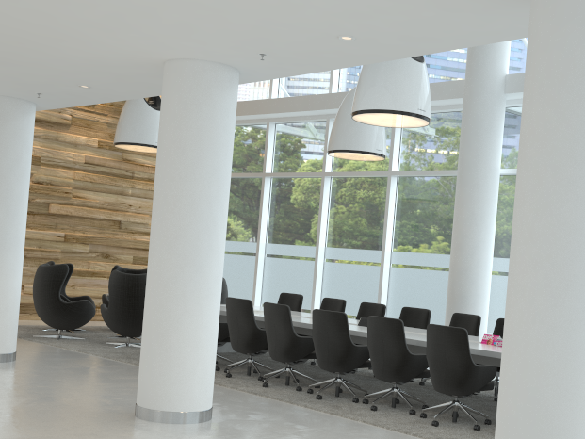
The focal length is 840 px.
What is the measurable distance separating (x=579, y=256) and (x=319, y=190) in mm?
11895

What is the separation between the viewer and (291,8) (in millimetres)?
5572

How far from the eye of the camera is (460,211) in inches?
497

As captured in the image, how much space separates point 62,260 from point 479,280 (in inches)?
316

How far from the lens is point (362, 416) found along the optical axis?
7973 mm

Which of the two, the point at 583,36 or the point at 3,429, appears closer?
the point at 583,36

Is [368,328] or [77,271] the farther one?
[77,271]

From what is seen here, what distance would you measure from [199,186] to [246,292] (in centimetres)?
1010

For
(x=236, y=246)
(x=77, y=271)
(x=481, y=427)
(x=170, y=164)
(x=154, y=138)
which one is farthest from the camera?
(x=236, y=246)

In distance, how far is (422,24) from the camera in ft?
18.4

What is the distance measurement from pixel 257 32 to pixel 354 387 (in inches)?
174

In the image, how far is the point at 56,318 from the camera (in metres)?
12.6

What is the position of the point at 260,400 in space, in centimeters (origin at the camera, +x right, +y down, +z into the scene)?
(-33, 187, 858)

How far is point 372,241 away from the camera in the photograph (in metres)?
15.0

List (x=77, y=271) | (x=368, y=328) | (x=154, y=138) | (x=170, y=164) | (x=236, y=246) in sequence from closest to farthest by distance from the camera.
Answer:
1. (x=170, y=164)
2. (x=368, y=328)
3. (x=154, y=138)
4. (x=77, y=271)
5. (x=236, y=246)

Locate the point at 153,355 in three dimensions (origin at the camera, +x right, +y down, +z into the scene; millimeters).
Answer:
(-1187, 1165, 7185)

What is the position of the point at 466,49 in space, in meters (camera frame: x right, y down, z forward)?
(2.92, -2.84, 13.99)

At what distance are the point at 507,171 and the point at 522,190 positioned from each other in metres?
8.74

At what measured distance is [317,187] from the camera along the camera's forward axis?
16106 millimetres

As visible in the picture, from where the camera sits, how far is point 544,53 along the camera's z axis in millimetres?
4450

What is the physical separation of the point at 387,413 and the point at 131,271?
803 cm

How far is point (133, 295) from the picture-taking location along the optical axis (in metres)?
12.2

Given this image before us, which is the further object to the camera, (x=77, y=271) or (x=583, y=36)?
(x=77, y=271)
